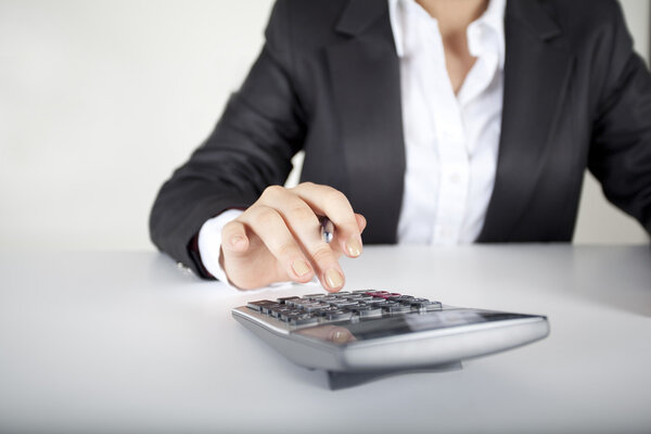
Operator: Find which of the shirt cuff and the calculator lies farther from the camera.
Robot: shirt cuff
Operator: Length of the calculator screen (longest side), in centimetres? Leave out the unit.
Robot: 11.7
